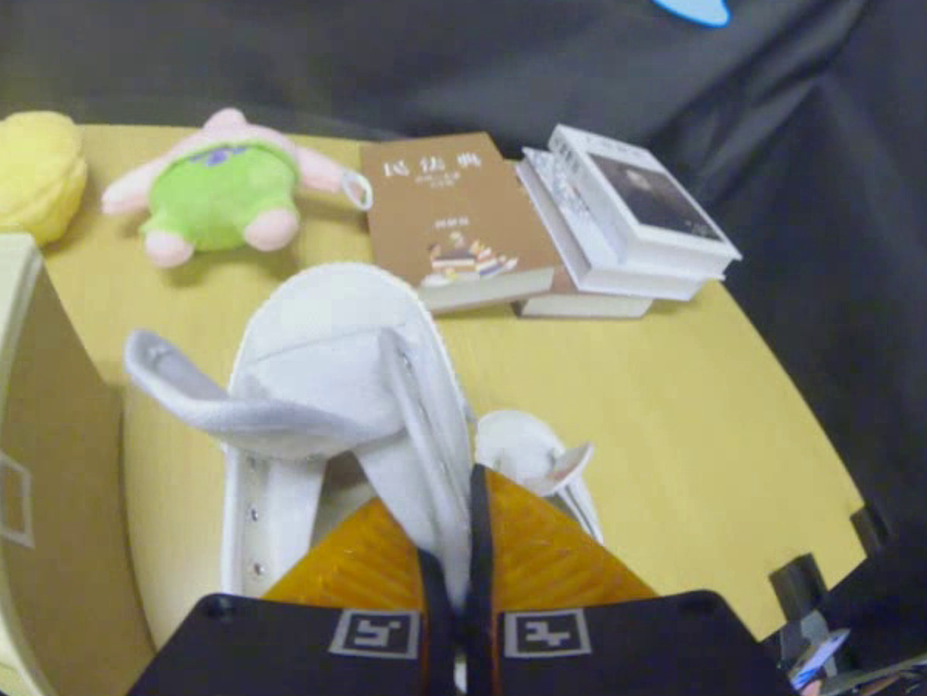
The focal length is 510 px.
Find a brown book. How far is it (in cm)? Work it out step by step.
Position in the image: (458, 233)
Opposite edges: (371, 232), (533, 211)
Span in pixels = √((533 − 371)² + (232 − 211)²) = 163 px
Physical span ≈ 16.8 cm
Distance = focal length × physical span / span in pixels = 510 × 16.8 / 163 = 52.6 cm
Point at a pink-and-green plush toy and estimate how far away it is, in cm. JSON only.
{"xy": [218, 187], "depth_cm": 37.8}
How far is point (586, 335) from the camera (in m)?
0.515
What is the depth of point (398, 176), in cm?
56.6
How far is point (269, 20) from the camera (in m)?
0.654
